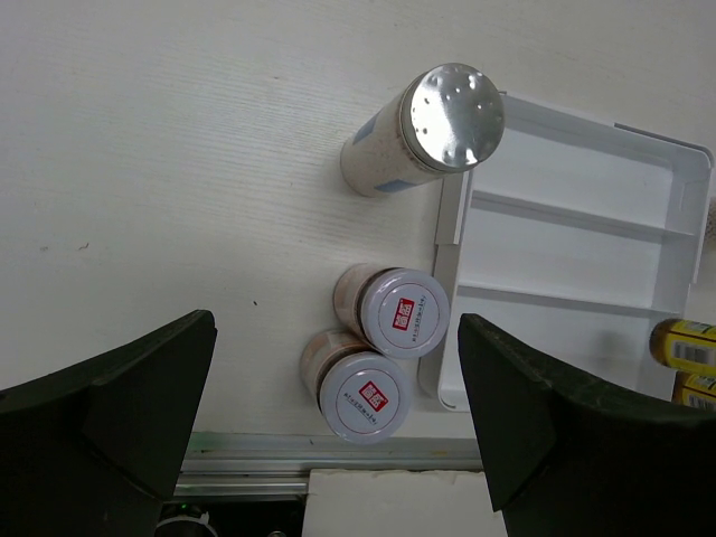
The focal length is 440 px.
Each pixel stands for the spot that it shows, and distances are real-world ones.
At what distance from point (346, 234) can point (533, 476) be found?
302mm

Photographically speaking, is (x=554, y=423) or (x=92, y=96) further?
(x=92, y=96)

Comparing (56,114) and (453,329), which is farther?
(453,329)

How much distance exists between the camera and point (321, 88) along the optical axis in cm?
36.3

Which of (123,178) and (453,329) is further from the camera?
(453,329)

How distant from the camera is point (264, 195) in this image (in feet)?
1.171

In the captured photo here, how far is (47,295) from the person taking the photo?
0.321 metres

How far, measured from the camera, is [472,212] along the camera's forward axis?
40.1 cm

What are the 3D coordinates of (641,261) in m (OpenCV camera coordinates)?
(0.309, -0.012, 0.460)

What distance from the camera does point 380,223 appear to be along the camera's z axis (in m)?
0.385

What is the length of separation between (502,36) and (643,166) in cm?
20.2

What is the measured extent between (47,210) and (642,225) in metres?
0.533

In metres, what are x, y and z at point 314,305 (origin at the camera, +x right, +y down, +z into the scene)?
(-0.029, 0.028, 0.374)

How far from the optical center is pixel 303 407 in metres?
0.378

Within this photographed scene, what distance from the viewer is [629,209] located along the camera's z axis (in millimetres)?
450

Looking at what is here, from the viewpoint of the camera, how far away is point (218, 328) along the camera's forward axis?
1.164 feet

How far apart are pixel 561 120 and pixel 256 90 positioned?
10.57 inches

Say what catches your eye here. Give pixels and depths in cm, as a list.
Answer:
- jars (364, 394): 29.0 cm
